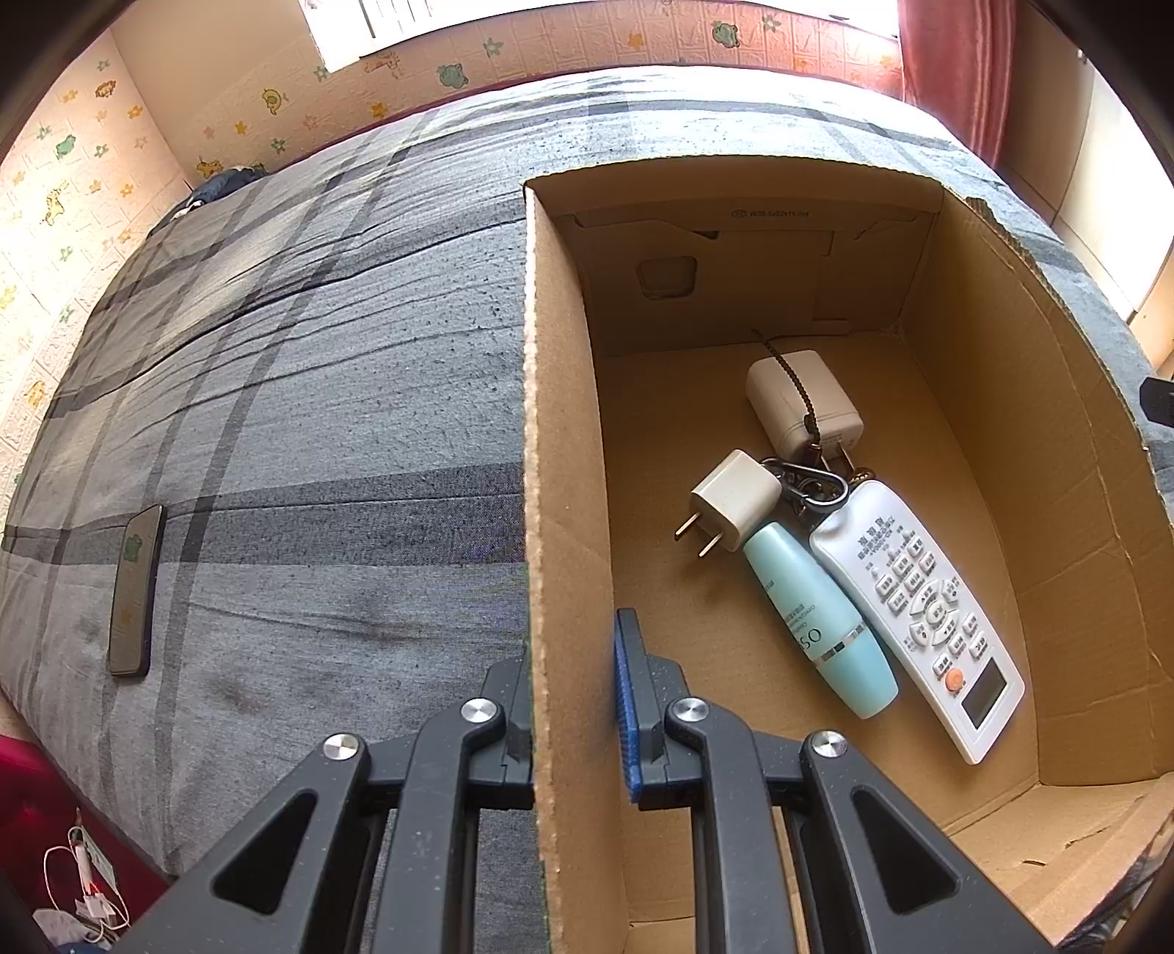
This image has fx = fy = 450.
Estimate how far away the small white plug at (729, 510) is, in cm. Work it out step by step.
Physical size ≈ 3.0 cm
Edge pixels: (697, 485), (755, 531)
Size in pixels = √((755 − 697)² + (531 − 485)²) = 74 px
Distance = focal length × physical size ÷ size in pixels = 450 × 3.0 ÷ 74 = 18.2 cm
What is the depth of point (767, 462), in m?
0.183
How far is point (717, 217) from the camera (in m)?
0.170
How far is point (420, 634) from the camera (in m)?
0.193
